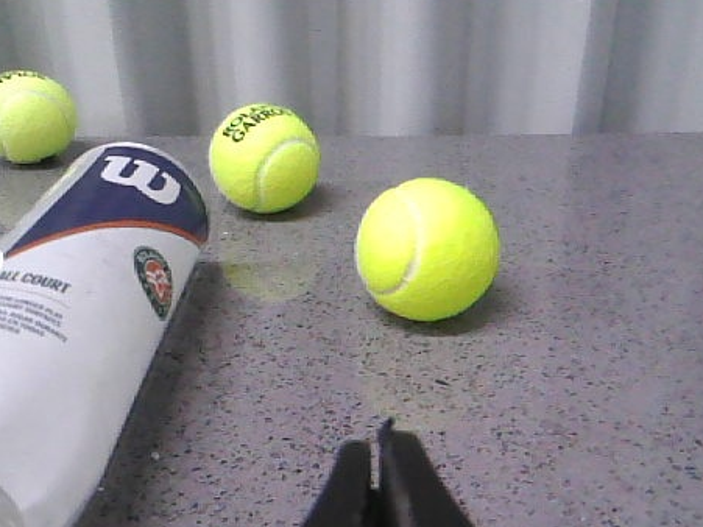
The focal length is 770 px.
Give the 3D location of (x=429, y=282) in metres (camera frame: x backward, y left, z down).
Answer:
(-0.337, -0.034, 0.009)

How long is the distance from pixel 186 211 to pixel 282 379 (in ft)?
0.300

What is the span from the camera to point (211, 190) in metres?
0.525

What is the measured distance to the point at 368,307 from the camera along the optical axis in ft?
1.240

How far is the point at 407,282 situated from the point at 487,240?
0.041 m

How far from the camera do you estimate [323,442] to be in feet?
0.942

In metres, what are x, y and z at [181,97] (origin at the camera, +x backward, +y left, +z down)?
(-0.651, 0.142, -0.139)

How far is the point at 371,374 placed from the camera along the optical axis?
0.326m

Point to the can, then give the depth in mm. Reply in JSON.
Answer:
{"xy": [44, 351], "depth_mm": 230}

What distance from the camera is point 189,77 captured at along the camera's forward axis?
2.110 feet

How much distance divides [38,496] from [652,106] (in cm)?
59.0

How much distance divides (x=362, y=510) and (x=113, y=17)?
60.2cm

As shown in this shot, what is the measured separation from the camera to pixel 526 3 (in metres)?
0.611

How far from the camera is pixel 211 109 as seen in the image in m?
0.655

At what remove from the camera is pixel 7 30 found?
644mm

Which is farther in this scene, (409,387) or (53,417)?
(409,387)

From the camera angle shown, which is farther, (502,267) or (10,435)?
(502,267)

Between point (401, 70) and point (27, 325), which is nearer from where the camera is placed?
point (27, 325)
